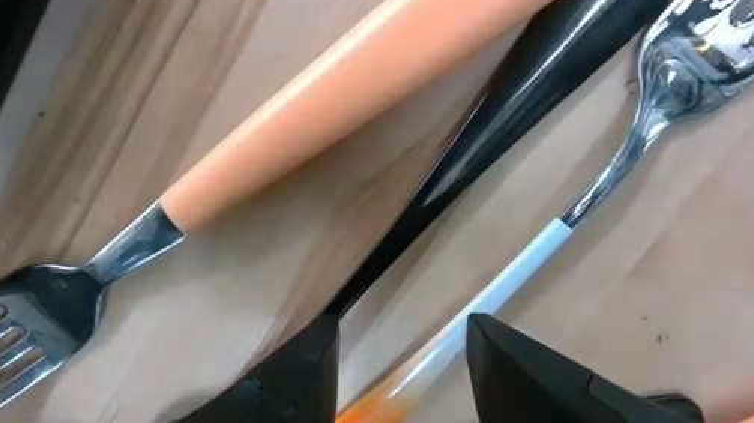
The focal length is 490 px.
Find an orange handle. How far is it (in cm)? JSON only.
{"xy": [443, 15], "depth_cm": 8.7}
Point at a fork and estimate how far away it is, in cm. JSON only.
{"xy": [708, 53], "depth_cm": 9.7}
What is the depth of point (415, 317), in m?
0.12
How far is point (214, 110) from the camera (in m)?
0.10
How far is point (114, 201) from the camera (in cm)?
10.6
